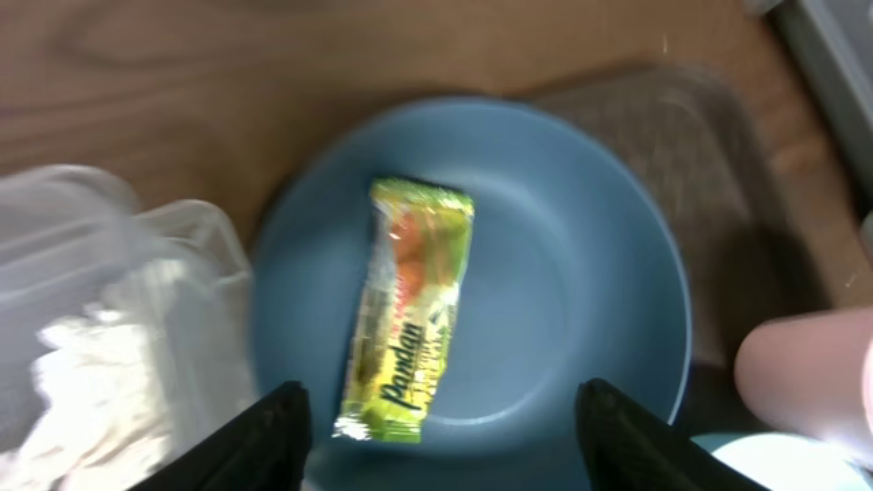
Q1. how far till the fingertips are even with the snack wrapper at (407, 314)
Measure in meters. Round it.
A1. 0.11 m

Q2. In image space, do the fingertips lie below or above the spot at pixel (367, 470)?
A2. above

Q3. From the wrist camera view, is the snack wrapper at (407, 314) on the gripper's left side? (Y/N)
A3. Y

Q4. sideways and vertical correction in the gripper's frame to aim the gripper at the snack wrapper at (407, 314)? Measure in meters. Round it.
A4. left by 0.02 m and down by 0.05 m

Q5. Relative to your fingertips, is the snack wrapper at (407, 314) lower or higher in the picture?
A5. higher

